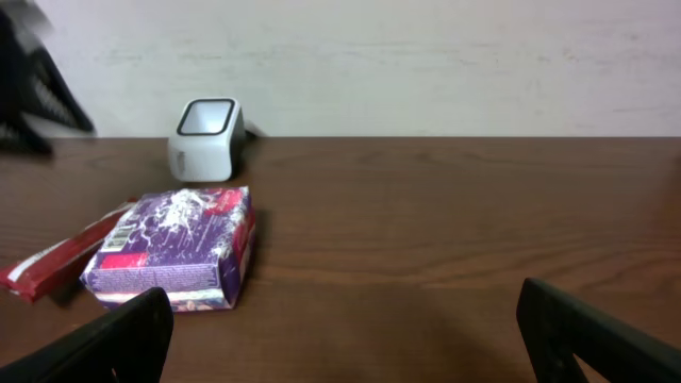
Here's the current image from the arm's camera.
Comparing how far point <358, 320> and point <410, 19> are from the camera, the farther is point <410, 19>.
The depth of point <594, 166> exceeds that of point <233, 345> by 228 mm.
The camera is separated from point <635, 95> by 550 mm.
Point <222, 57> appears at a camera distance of 554 mm.
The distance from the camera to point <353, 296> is 303 mm.
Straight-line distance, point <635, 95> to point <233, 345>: 685 mm.
